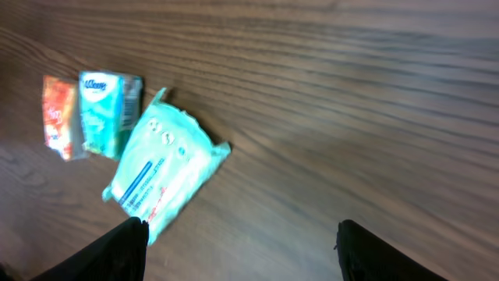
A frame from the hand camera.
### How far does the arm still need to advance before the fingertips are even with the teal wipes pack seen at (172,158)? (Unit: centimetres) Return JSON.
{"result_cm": 10.6}

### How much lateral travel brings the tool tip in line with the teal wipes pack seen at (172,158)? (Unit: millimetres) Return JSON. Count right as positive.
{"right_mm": -60}

